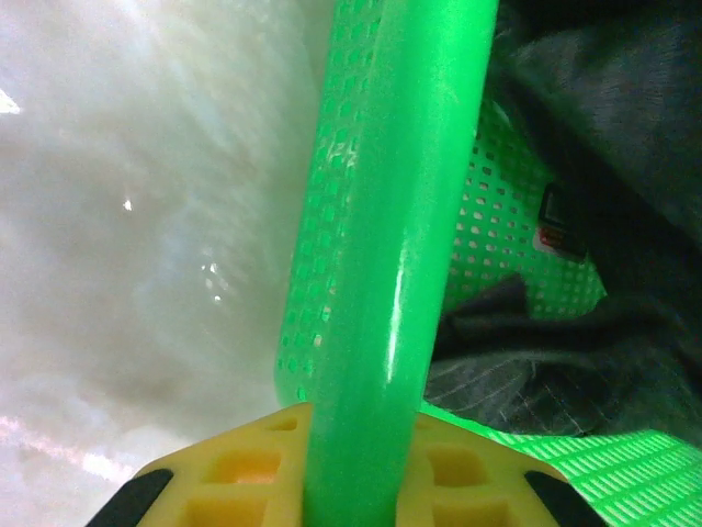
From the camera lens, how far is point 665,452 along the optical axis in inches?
8.88

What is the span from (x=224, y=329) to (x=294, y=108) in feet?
0.271

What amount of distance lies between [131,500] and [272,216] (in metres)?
0.111

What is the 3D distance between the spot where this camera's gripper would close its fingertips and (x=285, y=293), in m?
0.078

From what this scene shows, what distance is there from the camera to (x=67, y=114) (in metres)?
0.118

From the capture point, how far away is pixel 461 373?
0.180m

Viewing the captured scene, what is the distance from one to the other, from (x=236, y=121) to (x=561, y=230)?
0.541 feet

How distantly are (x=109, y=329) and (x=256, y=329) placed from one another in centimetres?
4.9

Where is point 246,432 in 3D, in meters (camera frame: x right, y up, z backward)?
(-0.017, -0.029, -0.076)

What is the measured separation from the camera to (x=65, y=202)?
0.402 feet

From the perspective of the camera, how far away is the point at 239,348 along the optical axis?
160mm

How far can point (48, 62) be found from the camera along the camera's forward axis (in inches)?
4.49

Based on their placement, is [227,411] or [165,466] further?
[227,411]

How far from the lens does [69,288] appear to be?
0.128m

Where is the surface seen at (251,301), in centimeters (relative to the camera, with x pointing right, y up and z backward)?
(-3.4, -1.3, -15.9)

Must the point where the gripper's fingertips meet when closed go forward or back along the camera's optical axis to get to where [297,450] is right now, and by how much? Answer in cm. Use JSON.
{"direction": "back", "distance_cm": 2.4}

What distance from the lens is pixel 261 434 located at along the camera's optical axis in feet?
0.246

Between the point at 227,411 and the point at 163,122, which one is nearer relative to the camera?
the point at 163,122

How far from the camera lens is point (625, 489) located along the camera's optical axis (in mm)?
199

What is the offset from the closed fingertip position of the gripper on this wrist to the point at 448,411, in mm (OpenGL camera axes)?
(43, -25, -85)

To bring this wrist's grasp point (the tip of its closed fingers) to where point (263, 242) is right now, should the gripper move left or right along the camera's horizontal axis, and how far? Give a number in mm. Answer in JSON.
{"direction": "left", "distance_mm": 30}

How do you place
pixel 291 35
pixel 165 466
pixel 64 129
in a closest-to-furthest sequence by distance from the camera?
pixel 165 466 < pixel 64 129 < pixel 291 35

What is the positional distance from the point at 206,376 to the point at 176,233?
53 mm

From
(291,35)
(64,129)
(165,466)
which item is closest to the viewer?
(165,466)

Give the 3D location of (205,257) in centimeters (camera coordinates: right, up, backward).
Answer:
(-4.7, 0.3, -14.7)
